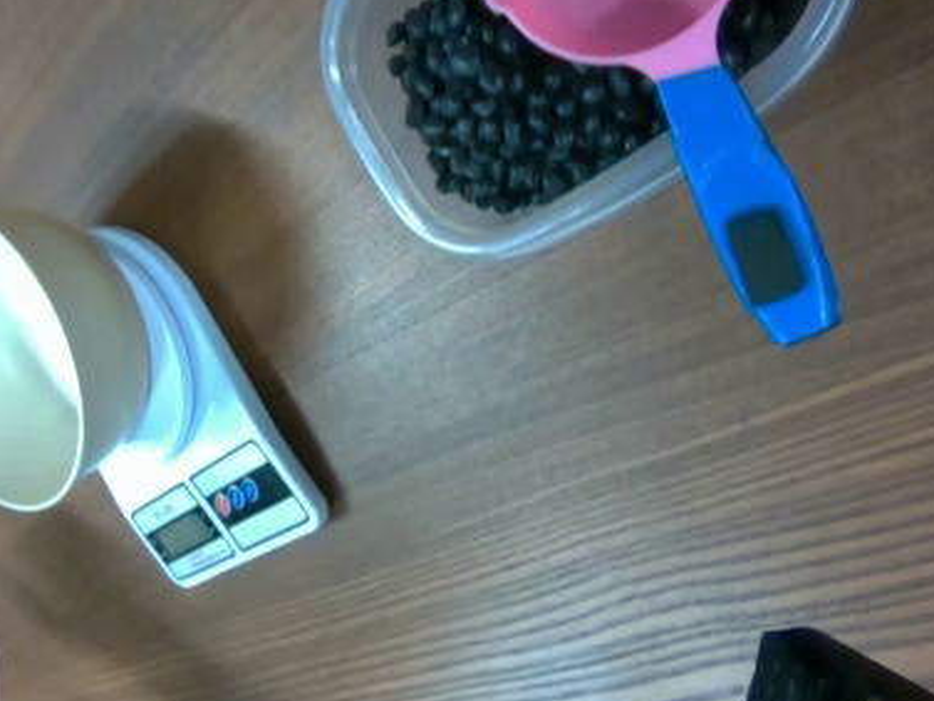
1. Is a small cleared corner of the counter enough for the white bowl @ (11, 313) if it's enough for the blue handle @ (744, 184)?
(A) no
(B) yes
(A) no
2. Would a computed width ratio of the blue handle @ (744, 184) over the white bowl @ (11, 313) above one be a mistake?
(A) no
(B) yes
(B) yes
